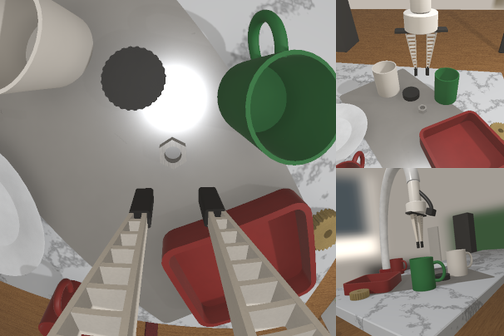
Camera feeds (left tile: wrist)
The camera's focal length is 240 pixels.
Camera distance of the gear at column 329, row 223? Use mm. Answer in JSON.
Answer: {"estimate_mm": 252}
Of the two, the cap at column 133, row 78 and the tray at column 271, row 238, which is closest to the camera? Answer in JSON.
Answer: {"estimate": "cap"}
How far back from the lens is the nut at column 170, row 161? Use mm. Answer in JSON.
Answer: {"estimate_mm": 240}
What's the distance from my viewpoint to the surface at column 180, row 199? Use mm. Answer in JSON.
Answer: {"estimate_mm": 264}
